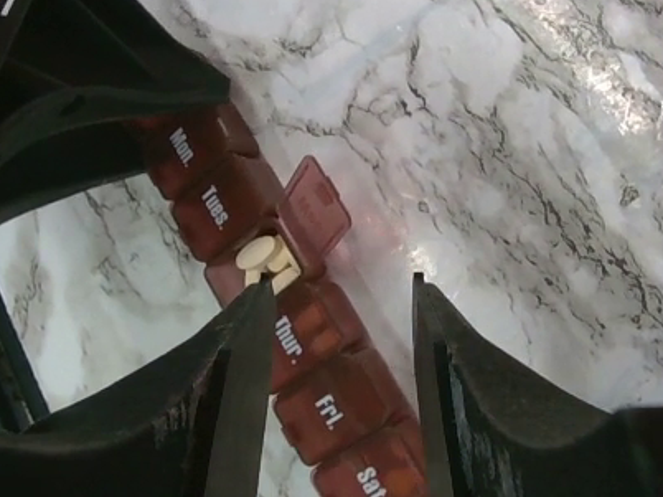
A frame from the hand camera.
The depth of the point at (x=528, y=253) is 21.8 cm.
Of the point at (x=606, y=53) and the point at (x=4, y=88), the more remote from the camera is the point at (x=606, y=53).
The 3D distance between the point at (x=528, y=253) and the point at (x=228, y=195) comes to 11.2 cm.
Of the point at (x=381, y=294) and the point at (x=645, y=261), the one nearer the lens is the point at (x=645, y=261).
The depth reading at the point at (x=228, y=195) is 24.6 cm.
